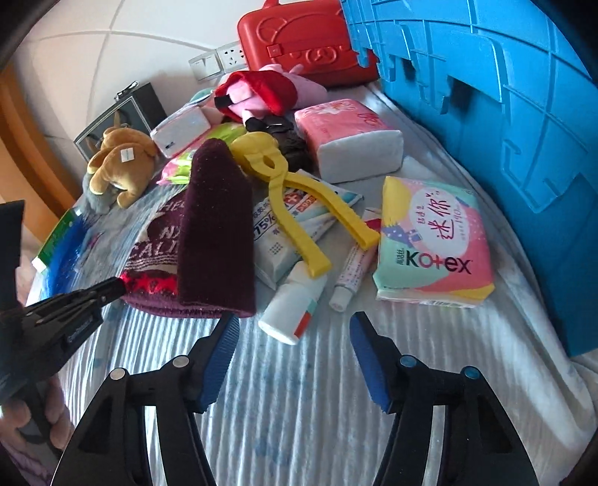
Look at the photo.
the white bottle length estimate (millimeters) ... 43
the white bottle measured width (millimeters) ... 25
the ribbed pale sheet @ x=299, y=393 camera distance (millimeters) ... 121
